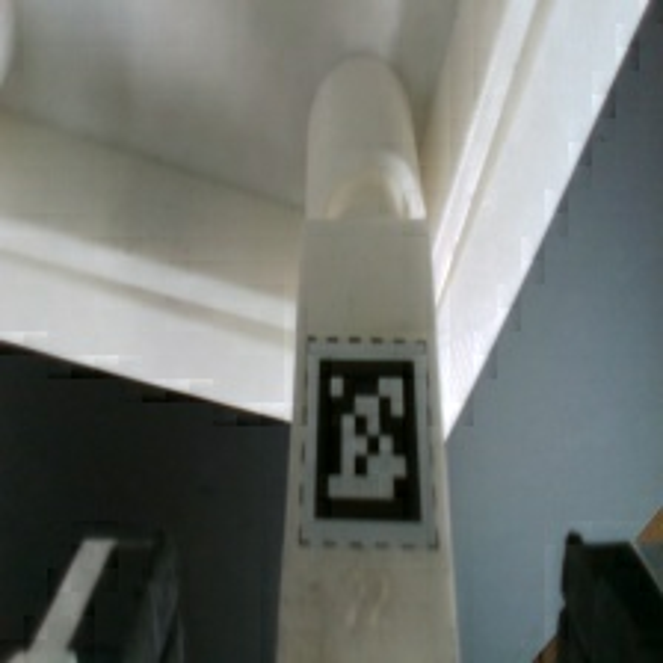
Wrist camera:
The surface at column 116, row 57 — depth (centimetres)?
13.6 centimetres
Tell me the distance from the viewpoint to the tagged leg located at column 368, row 356. [centimetres]
10.2 centimetres
In this picture, how far from the camera is the surface at column 412, row 525 (centimetres)?
8.9 centimetres
Find the depth of the surface at column 291, row 480. [centimetres]
9.3 centimetres
how far apart the surface at column 412, row 525 and the tagged leg located at column 368, row 356
[centimetres]
2.3 centimetres
